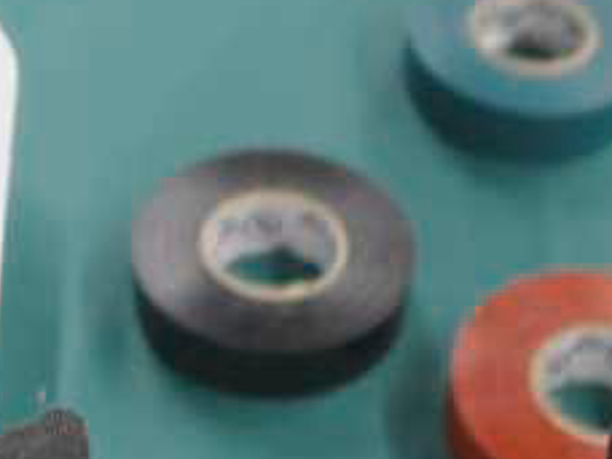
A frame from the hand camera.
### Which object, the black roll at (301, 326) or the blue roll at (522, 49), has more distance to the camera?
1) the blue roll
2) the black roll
1) the blue roll

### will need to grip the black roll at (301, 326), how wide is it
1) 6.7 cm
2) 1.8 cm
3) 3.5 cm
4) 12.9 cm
1) 6.7 cm

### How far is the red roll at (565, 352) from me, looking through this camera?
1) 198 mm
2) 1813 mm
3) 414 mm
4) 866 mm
3) 414 mm

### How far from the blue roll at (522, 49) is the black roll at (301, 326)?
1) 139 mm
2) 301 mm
1) 139 mm

